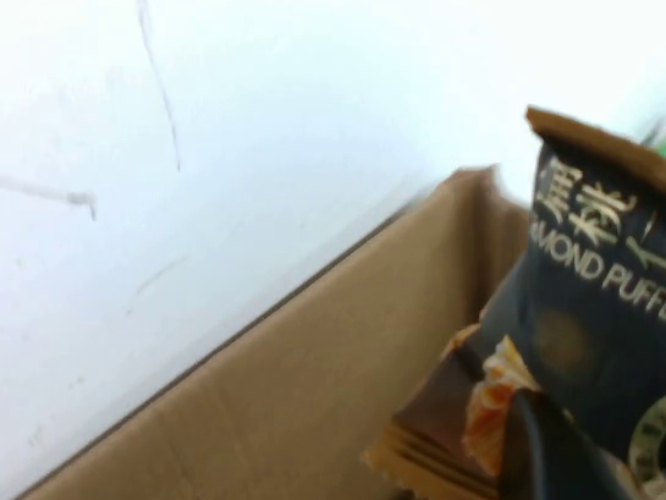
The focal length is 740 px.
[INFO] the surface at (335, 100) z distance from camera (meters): 0.288
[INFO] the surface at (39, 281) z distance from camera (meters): 0.232
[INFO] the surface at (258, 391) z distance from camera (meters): 0.308
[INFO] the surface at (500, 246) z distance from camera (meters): 0.358
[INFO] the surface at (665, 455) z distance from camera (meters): 0.104
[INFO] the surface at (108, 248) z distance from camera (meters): 0.245
